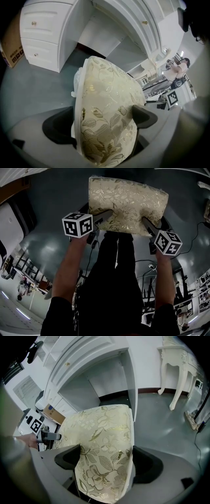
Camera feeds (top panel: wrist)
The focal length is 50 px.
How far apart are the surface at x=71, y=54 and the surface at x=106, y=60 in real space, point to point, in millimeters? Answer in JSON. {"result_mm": 598}
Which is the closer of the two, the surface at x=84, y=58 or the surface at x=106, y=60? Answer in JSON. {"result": "surface at x=84, y=58"}
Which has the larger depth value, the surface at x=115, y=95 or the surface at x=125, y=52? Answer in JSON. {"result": "surface at x=125, y=52"}
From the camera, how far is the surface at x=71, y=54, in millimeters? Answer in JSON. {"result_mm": 549}
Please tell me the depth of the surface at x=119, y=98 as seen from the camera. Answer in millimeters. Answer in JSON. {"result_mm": 98}
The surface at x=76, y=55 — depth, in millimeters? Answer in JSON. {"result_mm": 604}
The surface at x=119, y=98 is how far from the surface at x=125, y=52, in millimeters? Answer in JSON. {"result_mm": 659}
